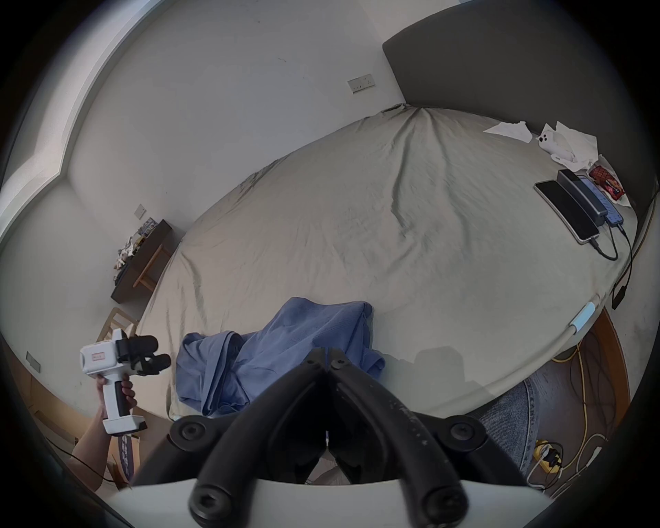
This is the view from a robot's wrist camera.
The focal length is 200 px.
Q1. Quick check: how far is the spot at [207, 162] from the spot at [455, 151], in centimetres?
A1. Looks like 156.3cm.

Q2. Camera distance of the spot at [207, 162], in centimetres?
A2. 116.4cm or so.

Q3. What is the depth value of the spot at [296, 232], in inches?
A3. The spot at [296, 232] sits about 18.0in away.

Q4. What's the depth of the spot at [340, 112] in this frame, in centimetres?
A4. Somewhere near 107.9cm.

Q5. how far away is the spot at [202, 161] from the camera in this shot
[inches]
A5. Its depth is about 45.2in.

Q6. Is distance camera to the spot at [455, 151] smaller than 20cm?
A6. No.

